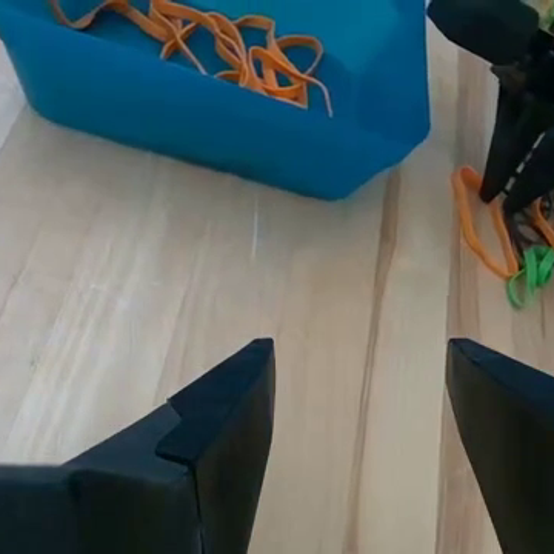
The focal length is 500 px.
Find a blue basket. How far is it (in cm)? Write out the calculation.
Pixel: (116, 93)
Opposite edges: (28, 99), (427, 99)
Size in pixels = 427 - 28 = 399 px
True size ≈ 17.5 cm
Depth = focal length × true size / size in pixels = 500 × 17.5 / 399 = 21.9 cm
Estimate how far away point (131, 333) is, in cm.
21.2
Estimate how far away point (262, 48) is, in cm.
28.8
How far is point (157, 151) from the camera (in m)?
0.244
